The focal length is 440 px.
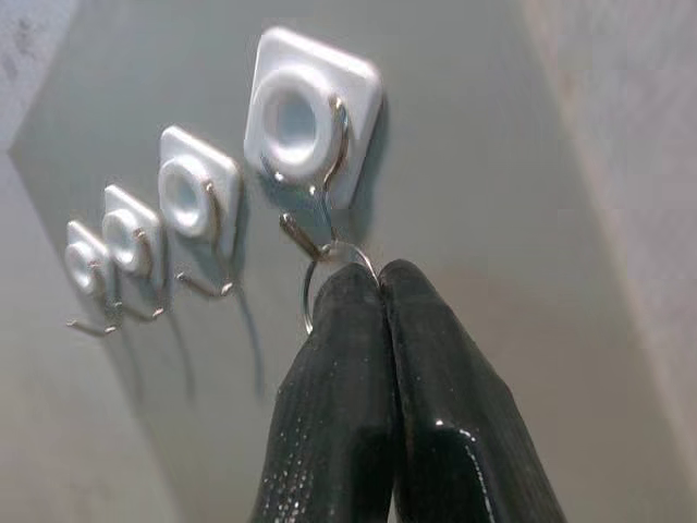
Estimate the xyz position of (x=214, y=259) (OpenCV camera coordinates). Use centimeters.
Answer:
(-5.2, 0.2, 17.2)

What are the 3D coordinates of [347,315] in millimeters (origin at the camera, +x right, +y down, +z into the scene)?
(0, 10, 71)

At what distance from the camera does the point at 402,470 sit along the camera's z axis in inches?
2.42

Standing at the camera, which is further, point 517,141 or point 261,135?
point 261,135

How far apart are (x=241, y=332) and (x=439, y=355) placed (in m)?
0.127

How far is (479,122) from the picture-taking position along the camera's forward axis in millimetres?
99

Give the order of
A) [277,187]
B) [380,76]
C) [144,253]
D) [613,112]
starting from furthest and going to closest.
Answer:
[144,253]
[277,187]
[380,76]
[613,112]

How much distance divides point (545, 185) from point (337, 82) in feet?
0.182

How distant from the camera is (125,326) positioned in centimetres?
23.0

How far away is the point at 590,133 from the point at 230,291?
0.434ft

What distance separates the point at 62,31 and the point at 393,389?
20.5 cm

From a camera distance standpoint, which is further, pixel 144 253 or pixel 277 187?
pixel 144 253

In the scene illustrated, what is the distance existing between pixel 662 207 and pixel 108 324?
0.820 ft

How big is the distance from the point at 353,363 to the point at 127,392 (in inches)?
9.25

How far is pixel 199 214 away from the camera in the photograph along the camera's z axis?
0.513 ft

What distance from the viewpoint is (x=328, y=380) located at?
0.060m

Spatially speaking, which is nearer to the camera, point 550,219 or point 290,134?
point 550,219

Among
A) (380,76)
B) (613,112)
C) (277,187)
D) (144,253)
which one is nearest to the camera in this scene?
(613,112)

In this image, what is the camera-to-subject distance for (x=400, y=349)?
6.8 centimetres

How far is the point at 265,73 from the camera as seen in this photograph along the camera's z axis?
0.405 ft

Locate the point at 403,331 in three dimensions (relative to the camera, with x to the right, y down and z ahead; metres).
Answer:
(0.009, 0.012, 0.070)

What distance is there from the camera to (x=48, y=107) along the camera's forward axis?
21.0 centimetres

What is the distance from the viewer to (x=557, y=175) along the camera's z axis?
9.4 cm
